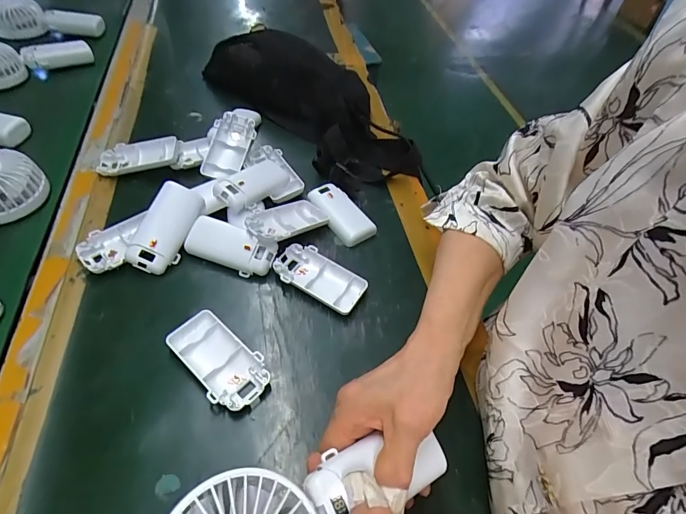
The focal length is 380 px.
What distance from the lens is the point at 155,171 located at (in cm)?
48.6

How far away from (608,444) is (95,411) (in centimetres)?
34.8

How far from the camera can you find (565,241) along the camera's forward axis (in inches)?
9.18

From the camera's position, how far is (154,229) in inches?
15.31

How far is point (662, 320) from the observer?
195 millimetres

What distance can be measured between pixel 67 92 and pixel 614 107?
31.42 inches

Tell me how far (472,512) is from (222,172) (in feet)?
1.45

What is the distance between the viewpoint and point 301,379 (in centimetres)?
33.7

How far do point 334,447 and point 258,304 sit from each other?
6.72 inches

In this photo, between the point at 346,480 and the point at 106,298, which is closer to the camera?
the point at 346,480

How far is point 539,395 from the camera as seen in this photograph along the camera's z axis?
0.25 metres

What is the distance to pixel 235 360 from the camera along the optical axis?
33.4cm

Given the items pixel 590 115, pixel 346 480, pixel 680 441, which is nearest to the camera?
pixel 680 441

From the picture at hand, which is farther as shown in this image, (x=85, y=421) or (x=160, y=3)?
(x=160, y=3)

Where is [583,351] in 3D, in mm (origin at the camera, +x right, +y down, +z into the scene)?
(139, 55, 222)

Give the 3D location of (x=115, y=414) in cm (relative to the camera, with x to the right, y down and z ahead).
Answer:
(-17.7, 12.3, 30.0)

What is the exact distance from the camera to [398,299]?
40.0 cm

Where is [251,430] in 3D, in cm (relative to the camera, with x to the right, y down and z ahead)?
(-7.4, 13.9, 30.9)

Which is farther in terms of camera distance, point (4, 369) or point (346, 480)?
point (4, 369)

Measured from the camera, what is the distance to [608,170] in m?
0.22

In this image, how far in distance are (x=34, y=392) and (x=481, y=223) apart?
1.294 ft

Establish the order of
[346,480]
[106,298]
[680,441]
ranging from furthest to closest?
[106,298] > [346,480] > [680,441]

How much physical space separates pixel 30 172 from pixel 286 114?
0.33 metres
